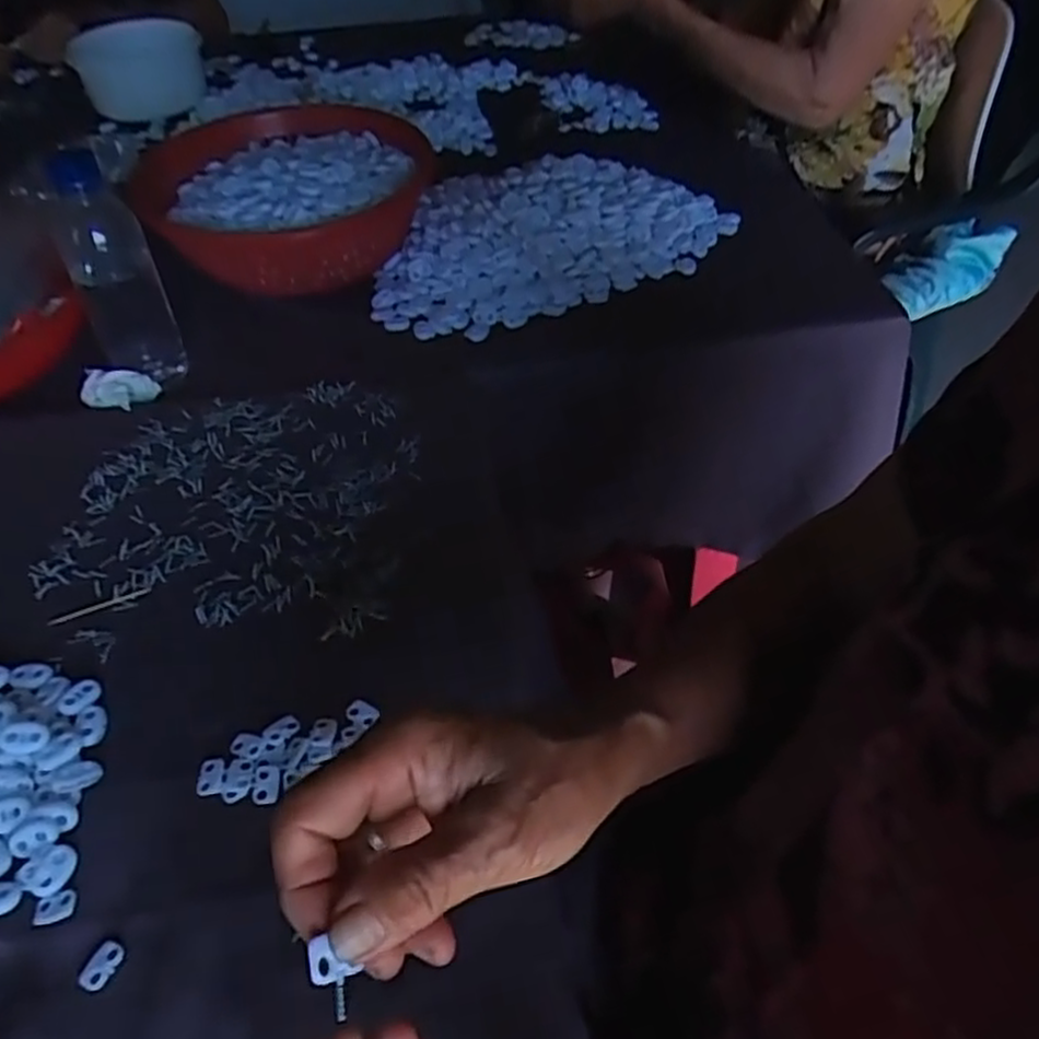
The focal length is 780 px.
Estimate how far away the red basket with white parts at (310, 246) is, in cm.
69.9
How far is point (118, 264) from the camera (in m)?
0.54
